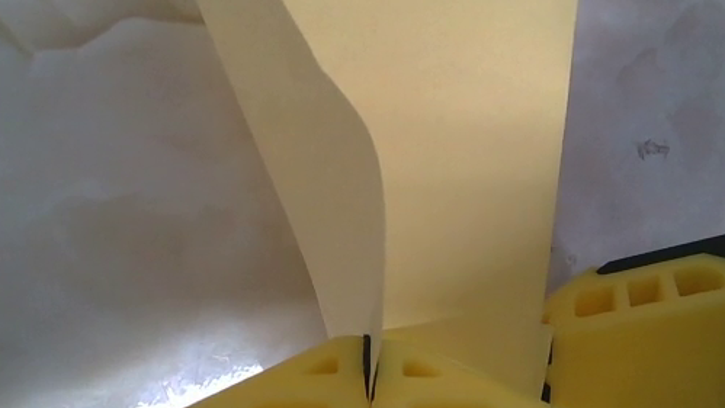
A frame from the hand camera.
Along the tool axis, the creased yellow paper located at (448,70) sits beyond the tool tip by 7.1 cm.
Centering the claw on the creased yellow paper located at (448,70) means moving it 1.9 cm right and 2.9 cm up.
